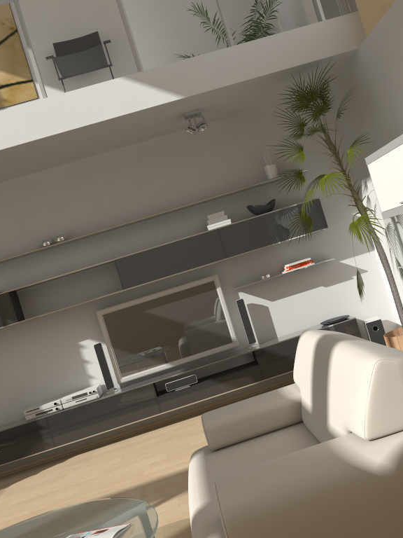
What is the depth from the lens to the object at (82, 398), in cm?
588.5
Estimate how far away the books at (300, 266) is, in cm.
607.9
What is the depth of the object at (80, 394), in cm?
587.9
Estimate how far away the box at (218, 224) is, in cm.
601.4
